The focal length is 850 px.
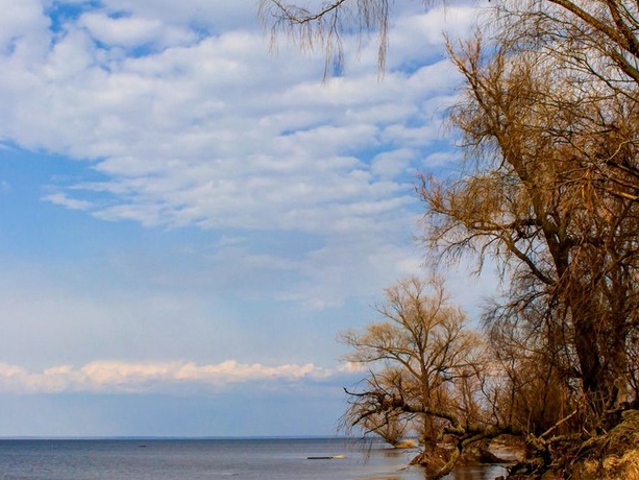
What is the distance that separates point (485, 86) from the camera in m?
14.3

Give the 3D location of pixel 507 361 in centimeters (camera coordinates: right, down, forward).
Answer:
(368, 238, 1641)

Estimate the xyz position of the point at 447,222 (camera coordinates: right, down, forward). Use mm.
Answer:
(2355, -315, 15424)

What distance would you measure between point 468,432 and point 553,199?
14.8ft

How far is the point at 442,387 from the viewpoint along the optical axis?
34.8 m

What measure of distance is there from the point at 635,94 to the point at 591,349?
4162 millimetres

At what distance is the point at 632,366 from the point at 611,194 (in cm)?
364

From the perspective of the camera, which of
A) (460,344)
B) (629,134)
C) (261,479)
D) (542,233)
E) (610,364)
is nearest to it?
(629,134)

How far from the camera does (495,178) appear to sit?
515 inches

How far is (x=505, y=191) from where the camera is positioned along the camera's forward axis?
1334 cm

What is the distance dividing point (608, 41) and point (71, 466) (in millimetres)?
73338

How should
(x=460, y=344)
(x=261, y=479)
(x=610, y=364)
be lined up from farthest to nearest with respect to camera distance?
(x=261, y=479)
(x=460, y=344)
(x=610, y=364)

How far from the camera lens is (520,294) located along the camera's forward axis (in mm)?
15167

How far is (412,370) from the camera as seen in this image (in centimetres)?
3763

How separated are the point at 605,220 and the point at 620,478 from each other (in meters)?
3.00

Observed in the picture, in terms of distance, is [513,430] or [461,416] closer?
[513,430]

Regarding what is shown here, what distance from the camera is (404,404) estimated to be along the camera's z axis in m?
12.7

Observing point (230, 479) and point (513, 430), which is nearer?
point (513, 430)

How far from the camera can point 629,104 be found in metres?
11.0

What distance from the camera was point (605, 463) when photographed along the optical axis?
869cm

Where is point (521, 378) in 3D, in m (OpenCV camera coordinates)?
(4.30, 2.94, 17.76)

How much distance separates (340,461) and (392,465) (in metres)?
22.4
